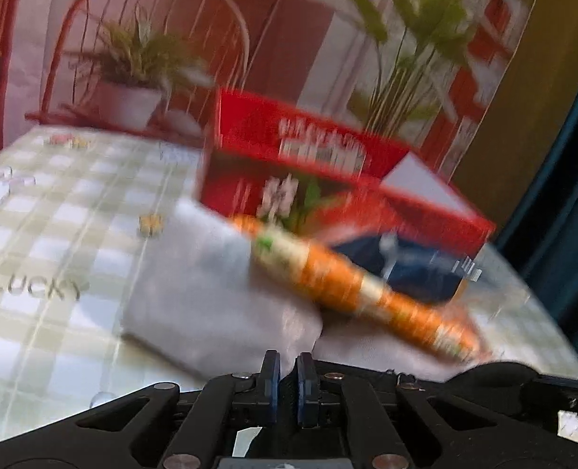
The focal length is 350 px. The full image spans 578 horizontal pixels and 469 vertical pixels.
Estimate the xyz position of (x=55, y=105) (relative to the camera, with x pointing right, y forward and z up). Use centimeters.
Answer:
(-47.8, 58.0, 28.3)

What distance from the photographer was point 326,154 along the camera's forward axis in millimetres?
492

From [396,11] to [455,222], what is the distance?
47.0 cm

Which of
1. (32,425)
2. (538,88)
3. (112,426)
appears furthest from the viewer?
(538,88)

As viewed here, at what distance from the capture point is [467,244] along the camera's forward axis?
338 millimetres

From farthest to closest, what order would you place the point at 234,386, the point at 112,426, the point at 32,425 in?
the point at 32,425
the point at 234,386
the point at 112,426

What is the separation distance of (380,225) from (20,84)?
75.3 centimetres

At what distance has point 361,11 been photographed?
0.547m

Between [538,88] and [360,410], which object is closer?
[360,410]

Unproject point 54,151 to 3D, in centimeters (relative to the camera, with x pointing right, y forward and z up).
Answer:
(-32.7, 40.8, 12.7)

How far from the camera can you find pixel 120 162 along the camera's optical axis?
43.7 cm

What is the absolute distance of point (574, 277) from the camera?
20.58 inches

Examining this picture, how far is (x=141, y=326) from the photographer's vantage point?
0.690 feet

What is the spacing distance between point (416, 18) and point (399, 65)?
0.352 ft

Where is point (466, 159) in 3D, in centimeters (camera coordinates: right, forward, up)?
(40.2, 72.5, 18.0)

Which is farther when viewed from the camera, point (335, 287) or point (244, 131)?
point (244, 131)

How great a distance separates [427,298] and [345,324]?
54 mm

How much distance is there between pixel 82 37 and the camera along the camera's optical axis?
515 millimetres

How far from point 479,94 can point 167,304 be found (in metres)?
0.731

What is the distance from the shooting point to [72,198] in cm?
33.3

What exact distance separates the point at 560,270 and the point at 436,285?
0.620 m

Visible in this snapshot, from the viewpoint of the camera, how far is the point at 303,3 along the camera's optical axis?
1.758 feet

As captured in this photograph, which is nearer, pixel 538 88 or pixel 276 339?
pixel 276 339
